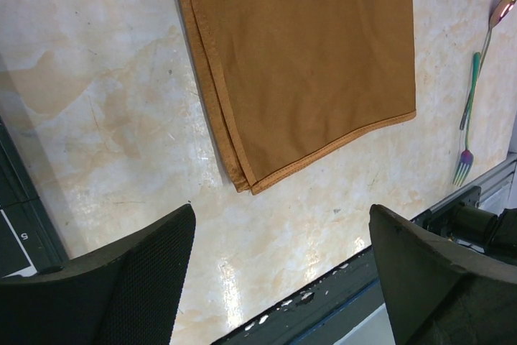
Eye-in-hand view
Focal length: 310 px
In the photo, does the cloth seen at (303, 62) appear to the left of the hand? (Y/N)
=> N
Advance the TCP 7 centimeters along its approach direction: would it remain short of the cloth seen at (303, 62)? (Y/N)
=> Y
